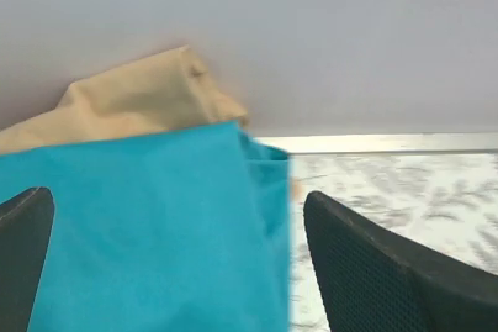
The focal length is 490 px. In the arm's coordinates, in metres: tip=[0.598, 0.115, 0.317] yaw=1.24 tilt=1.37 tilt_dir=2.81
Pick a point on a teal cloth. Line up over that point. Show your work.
Teal cloth: at (165, 282)
Going straight down, the gripper lands at: (165, 314)
Offset right in the image ~ 0.000 m
Offset up in the image ~ 0.022 m
Image right, in the arm's axes = (cos(yaw), sin(yaw)) = (cos(1.24), sin(1.24)) = (0.325, 0.946)
Image up, in the arm's axes = (-sin(yaw), cos(yaw)) = (-0.946, 0.325)
Move = offset right * image right + offset up * image up = 0.000 * (0.325, 0.946) + 0.022 * (-0.946, 0.325) = (-0.021, 0.007) m
Goal = tip + move = (0.598, 0.115) + (-0.021, 0.007) = (0.577, 0.122) m
Length of the move = sqrt((-0.021)**2 + 0.007**2) = 0.022 m
Lined up before the move (within 0.02 m)? 0.022 >= 0.02, so no
